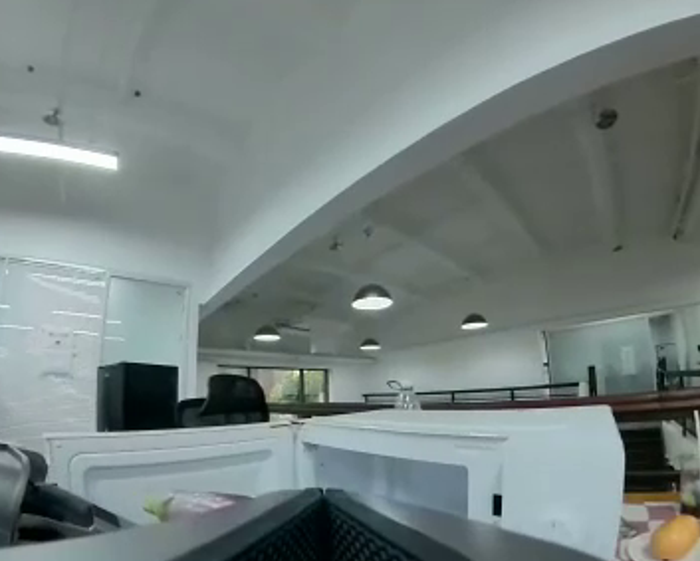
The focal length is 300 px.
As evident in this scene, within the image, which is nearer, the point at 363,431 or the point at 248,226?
the point at 363,431

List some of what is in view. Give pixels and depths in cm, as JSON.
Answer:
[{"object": "microwave", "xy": [466, 458], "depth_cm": 25.4}]

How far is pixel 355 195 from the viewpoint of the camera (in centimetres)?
174.1

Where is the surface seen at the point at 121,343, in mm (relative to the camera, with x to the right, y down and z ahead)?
(-2505, 592, 2732)

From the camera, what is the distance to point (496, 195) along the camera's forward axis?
11.972 ft

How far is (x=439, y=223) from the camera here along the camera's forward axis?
420.6cm

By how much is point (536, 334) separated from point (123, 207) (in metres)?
6.664

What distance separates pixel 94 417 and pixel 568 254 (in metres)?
7.119

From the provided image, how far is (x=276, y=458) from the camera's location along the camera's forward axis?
15.59 inches

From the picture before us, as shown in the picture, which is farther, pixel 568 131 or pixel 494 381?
pixel 494 381

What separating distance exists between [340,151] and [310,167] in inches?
12.60

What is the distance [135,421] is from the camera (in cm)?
132.4

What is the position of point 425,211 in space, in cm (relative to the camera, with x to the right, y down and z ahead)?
(98.2, -92.4, 397.4)

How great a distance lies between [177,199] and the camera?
139.48 inches

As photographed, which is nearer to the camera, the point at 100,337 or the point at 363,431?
the point at 363,431

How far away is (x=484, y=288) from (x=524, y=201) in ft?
7.780

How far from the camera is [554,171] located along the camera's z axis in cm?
314.8

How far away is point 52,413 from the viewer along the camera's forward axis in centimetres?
200.2
